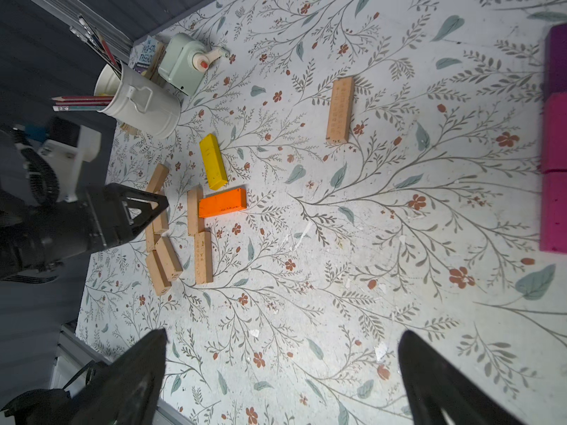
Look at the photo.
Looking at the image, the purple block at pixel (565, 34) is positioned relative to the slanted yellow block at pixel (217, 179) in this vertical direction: up.
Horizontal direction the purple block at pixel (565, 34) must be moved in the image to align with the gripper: left.
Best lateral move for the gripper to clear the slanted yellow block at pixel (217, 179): right.
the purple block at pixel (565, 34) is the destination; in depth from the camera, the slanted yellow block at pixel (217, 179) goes closer
